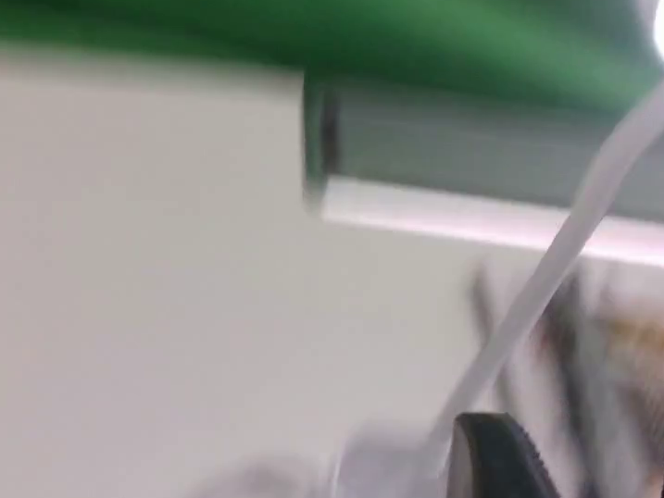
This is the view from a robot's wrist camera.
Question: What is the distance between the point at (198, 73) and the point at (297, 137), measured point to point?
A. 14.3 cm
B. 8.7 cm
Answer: B

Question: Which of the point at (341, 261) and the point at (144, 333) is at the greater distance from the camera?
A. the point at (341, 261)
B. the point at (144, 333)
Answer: A

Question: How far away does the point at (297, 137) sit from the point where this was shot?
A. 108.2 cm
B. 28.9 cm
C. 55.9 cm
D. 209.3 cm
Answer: C

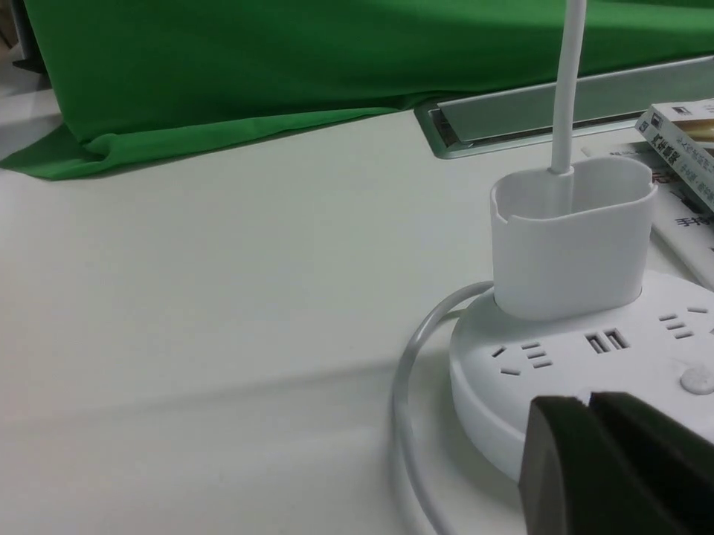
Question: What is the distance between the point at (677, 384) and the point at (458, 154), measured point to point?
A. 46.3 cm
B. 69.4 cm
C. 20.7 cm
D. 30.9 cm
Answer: D

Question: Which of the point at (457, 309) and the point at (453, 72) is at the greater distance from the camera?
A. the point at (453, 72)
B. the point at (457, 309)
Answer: A

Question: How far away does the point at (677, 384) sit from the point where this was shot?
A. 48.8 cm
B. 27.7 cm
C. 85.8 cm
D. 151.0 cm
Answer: B

